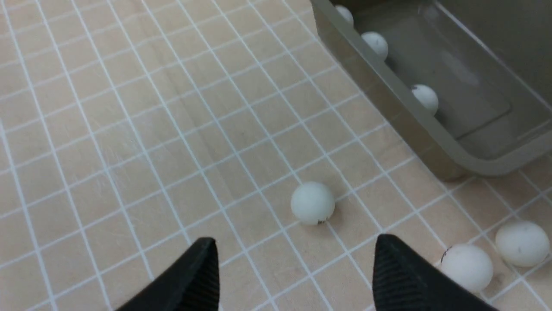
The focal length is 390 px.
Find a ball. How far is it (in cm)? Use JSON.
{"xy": [313, 201], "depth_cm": 33.8}
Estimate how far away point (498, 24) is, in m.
0.447
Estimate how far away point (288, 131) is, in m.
0.413
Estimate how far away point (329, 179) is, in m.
0.387
